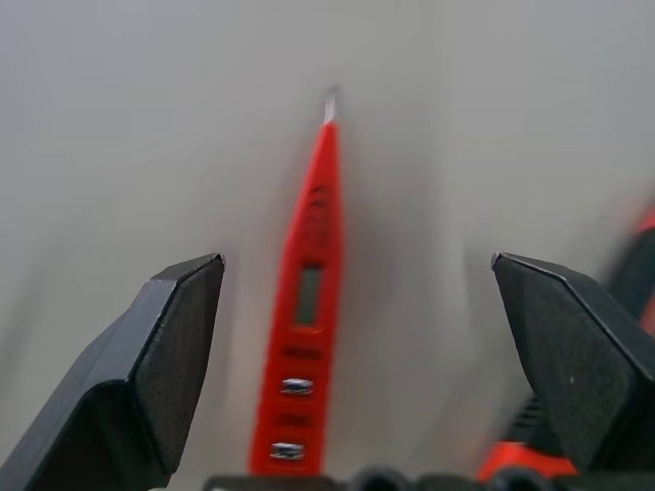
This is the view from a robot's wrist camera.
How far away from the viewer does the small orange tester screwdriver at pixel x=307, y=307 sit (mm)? 105 millimetres
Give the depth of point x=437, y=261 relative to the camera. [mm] 121 millimetres
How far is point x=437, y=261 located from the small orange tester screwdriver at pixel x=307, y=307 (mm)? 42 millimetres
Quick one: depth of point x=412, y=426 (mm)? 107 millimetres
